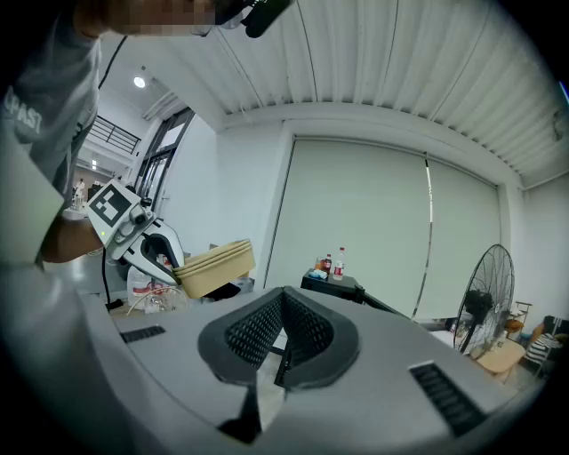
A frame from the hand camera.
The spot at pixel (343,163): less than 2 m from camera? -> yes
Assess if the spot at pixel (340,264) is at a larger distance from the camera than the spot at pixel (266,268). -> no
In this picture, how far from the camera is the spot at pixel (254,108)? -> It's 1.46 m away.
For this image, is the spot at pixel (263,279) less than 2 m away from the camera? -> yes
